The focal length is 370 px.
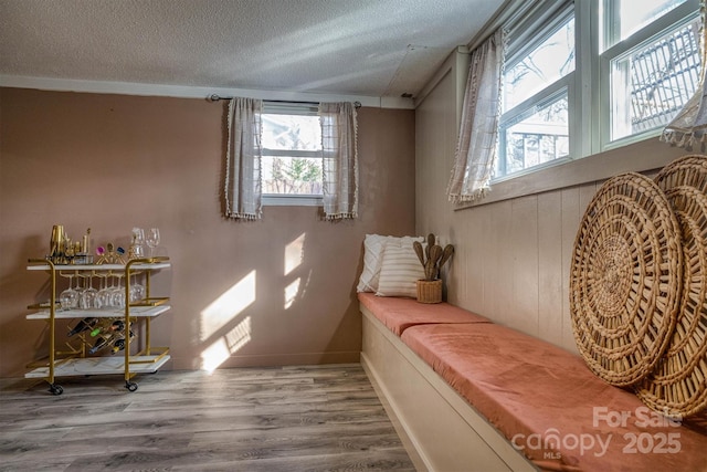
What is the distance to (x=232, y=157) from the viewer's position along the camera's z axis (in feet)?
10.2

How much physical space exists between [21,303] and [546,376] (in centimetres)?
360

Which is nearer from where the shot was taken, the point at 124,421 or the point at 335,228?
the point at 124,421

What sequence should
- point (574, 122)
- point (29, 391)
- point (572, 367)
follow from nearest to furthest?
point (572, 367) → point (574, 122) → point (29, 391)

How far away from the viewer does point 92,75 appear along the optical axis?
2.89m

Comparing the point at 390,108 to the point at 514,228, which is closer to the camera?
the point at 514,228

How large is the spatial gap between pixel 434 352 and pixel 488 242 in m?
0.87

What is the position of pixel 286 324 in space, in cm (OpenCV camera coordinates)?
(-57, 75, 317)

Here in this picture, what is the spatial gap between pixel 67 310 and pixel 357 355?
223cm

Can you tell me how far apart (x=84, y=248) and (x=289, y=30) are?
7.28 feet

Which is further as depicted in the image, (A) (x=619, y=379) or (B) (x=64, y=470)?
(B) (x=64, y=470)

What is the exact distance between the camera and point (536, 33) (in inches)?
73.4

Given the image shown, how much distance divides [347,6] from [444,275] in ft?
5.99

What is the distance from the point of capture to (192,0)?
200 cm

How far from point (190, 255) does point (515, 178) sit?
2.52 metres

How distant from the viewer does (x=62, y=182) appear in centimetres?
296

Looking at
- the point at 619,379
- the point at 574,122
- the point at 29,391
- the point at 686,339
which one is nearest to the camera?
the point at 686,339

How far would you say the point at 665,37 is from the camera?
1.22m

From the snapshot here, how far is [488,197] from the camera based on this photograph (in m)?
2.07

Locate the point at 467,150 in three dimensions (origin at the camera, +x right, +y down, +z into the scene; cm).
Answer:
(68, -51, 222)

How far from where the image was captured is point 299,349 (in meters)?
3.18

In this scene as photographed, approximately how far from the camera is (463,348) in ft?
4.90

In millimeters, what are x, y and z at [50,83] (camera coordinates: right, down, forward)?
(-2383, -1198, 2932)
